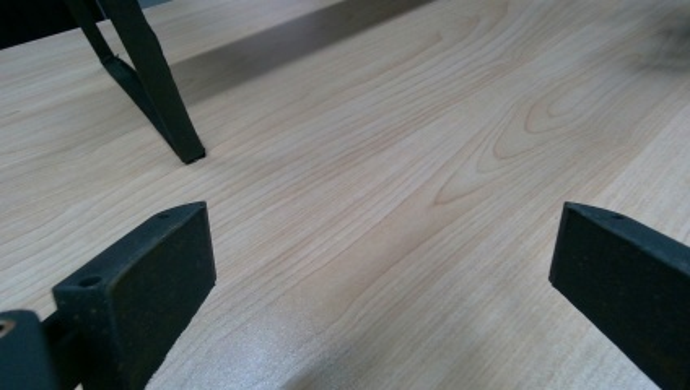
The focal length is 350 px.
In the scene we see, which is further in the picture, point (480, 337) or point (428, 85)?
point (428, 85)

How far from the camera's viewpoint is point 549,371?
0.11 metres

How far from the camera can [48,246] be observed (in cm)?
16.0

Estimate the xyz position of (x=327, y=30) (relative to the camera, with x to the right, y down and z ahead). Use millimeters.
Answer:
(-15, -146, 310)

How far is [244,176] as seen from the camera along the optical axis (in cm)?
18.6

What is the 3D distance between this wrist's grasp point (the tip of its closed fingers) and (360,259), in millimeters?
34

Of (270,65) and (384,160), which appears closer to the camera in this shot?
(384,160)

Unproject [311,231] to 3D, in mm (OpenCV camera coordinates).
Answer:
(-15, 16, 155)

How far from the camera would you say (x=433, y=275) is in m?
0.13

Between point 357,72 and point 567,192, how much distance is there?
0.528 feet

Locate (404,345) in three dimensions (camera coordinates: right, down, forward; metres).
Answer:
(0.020, 0.050, 0.116)

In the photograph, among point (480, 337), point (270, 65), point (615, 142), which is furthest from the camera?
point (270, 65)

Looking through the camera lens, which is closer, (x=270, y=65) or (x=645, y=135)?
(x=645, y=135)

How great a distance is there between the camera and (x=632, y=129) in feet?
0.60

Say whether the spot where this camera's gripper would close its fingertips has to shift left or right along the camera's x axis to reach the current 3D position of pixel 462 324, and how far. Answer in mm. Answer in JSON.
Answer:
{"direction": "right", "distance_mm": 30}

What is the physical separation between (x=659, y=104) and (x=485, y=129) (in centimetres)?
10.0

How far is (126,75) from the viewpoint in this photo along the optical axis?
10.51 inches

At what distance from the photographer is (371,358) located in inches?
4.51

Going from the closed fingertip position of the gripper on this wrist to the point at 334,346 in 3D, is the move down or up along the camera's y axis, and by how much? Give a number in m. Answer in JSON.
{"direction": "down", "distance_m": 0.043}

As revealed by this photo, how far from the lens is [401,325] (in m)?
0.12

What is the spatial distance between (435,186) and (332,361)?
0.300 ft

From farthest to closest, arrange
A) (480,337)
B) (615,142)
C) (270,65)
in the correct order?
(270,65) → (615,142) → (480,337)

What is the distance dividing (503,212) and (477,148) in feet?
0.15

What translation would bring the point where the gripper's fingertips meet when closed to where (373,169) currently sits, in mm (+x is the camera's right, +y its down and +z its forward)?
(5, -21, 66)

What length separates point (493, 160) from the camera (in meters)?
0.18

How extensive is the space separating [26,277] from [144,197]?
5.6 cm

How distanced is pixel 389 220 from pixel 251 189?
72 mm
